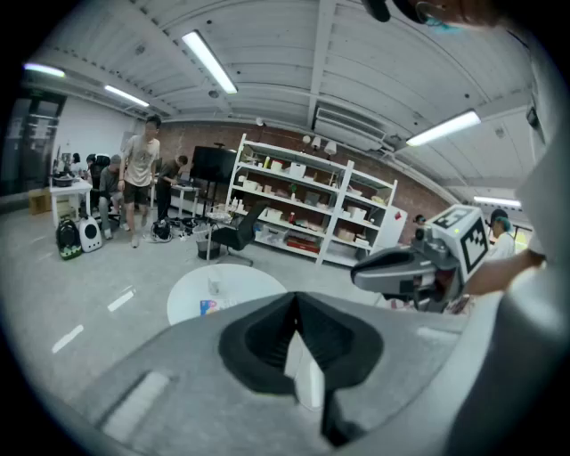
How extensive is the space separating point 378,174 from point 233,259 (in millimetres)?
3343

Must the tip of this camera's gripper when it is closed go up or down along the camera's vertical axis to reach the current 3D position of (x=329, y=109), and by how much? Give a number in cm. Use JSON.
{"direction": "up", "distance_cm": 197.0}

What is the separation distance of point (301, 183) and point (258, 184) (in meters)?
0.830

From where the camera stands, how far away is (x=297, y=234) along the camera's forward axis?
2.871 m

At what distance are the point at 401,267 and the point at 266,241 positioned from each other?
230.5 cm

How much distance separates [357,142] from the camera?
2199 millimetres

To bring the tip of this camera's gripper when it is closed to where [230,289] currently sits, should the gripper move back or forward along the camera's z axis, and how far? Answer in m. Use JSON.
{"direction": "forward", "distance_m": 0.424}

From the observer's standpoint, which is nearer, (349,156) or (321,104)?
(321,104)

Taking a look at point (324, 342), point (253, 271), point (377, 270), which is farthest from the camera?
point (253, 271)

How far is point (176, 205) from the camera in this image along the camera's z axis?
285.1 cm

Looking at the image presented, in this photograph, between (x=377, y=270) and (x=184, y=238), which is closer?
(x=377, y=270)

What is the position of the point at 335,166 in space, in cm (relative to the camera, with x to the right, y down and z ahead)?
(77.5, -99.1, 204.1)

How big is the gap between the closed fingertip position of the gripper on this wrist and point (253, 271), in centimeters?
61.4

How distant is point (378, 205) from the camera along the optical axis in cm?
214.6

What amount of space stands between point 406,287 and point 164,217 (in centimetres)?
317.4

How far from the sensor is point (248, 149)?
2.468 metres

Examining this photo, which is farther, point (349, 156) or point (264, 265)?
point (349, 156)

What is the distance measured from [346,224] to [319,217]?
61.8cm

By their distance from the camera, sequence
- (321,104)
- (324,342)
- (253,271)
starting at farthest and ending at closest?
(321,104), (253,271), (324,342)

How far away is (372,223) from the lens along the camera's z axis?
91.52 inches

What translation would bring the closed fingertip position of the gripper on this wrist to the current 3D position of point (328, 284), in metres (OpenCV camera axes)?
(0.595, 0.831, 1.782)

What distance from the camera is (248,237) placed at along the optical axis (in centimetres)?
156.7

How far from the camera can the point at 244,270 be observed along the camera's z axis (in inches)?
25.71

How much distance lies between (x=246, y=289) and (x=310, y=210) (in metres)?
2.410

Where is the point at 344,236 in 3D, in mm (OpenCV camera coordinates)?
(988, 183, 2267)

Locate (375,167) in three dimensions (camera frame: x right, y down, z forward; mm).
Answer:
(1938, -1299, 2550)

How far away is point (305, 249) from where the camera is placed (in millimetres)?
2457
